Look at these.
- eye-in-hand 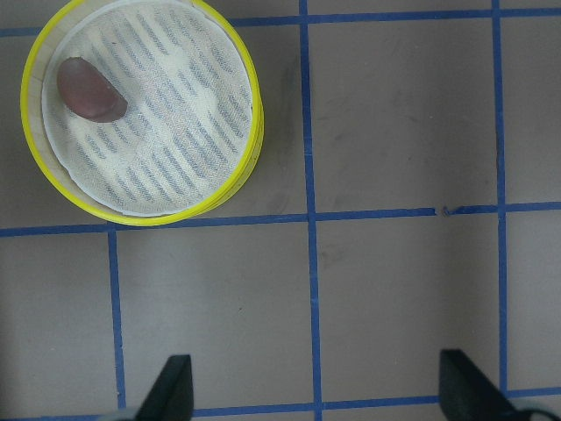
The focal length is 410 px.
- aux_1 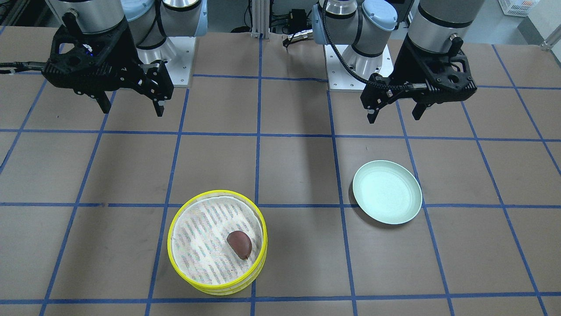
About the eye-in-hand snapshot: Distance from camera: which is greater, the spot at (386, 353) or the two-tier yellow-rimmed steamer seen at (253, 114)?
the spot at (386, 353)
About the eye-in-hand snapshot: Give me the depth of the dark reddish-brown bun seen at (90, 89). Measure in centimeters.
36.3cm
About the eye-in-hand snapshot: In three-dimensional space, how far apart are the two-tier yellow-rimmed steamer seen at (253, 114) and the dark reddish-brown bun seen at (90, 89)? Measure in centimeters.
14.7cm
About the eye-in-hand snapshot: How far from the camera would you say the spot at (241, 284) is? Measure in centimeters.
50.1cm
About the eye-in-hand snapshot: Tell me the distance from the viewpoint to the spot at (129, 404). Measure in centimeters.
50.6cm
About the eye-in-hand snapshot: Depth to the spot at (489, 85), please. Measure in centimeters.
49.6cm
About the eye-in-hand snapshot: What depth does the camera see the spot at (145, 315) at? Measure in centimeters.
50.0cm
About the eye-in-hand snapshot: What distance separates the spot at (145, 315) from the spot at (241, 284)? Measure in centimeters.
12.5cm
